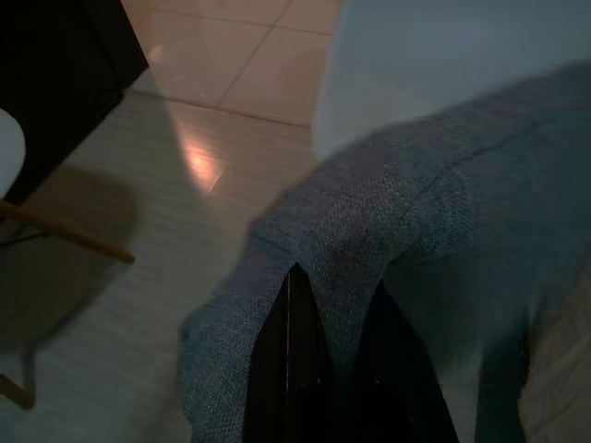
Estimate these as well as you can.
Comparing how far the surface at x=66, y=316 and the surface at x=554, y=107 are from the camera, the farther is the surface at x=66, y=316.
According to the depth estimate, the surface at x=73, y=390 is 0.79 metres from the camera.
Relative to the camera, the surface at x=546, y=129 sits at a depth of 0.11 metres.
